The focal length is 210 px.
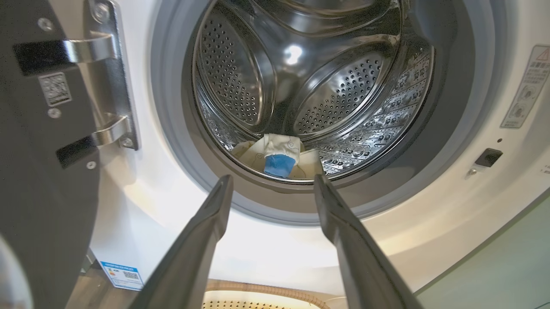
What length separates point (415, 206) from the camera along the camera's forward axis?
0.27m

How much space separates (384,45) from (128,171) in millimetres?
541

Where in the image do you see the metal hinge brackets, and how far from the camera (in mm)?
(116,81), 178 mm

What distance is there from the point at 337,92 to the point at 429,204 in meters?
0.34

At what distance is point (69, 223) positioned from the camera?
16.7 cm

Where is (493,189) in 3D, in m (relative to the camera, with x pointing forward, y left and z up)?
(0.232, -0.253, -0.046)

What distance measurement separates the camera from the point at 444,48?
189mm

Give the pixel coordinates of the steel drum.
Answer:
(240, 77)

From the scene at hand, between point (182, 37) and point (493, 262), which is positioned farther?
point (493, 262)

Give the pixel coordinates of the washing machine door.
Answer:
[34, 193]

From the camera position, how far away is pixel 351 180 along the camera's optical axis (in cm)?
31.1

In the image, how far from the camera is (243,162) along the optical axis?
359mm

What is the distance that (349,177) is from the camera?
1.050ft

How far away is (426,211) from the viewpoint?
27.1cm

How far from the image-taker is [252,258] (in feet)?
1.06

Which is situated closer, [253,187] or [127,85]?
[127,85]

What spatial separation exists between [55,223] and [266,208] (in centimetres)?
20.5

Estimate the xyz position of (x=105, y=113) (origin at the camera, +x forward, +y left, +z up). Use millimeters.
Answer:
(179, 148, 32)

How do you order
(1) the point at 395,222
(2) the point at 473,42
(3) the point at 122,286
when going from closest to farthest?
1. (2) the point at 473,42
2. (1) the point at 395,222
3. (3) the point at 122,286

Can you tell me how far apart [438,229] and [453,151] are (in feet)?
0.41
